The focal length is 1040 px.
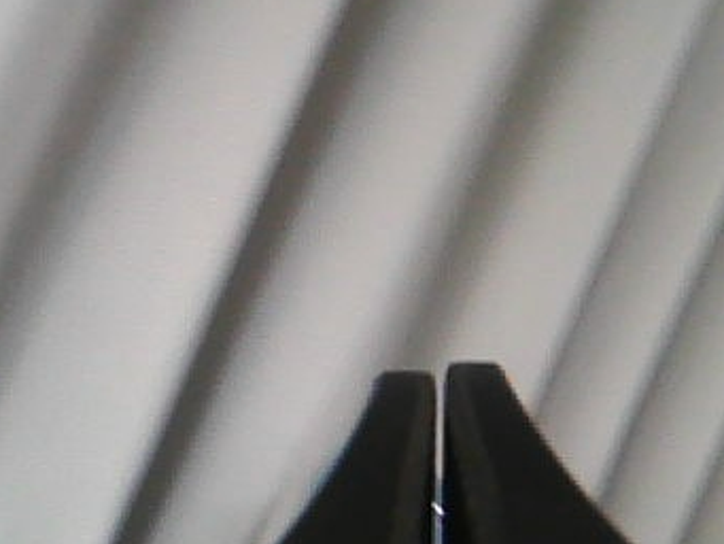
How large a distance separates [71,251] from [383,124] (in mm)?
198

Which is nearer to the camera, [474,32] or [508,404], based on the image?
[508,404]

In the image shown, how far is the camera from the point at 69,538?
2.054 feet

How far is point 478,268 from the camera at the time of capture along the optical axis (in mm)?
734

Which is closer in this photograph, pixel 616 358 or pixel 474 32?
pixel 474 32

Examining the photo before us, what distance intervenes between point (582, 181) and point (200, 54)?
0.303 meters

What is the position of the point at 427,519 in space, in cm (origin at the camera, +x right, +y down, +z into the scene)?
(0.6, 2.2, 9.5)

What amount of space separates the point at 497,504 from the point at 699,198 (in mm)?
759

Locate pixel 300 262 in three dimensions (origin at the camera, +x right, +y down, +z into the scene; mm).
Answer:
(-38, -6, 653)

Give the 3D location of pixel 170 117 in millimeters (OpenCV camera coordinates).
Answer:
(-105, -85, 583)

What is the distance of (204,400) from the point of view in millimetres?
654

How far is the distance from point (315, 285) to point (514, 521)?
582 millimetres

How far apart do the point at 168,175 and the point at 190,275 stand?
5.9cm

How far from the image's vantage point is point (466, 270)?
0.730 metres

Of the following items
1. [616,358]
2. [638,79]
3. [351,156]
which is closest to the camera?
[351,156]

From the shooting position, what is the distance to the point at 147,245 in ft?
1.959

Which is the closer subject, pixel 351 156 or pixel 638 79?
pixel 351 156

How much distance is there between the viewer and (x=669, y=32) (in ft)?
2.389

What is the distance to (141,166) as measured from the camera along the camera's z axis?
584 mm

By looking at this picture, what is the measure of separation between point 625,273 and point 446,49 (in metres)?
0.252

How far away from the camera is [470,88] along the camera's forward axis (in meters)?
0.661

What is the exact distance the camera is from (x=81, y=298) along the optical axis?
1.942 feet

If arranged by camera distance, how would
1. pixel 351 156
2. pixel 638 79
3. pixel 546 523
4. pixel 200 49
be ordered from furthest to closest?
pixel 638 79
pixel 351 156
pixel 200 49
pixel 546 523
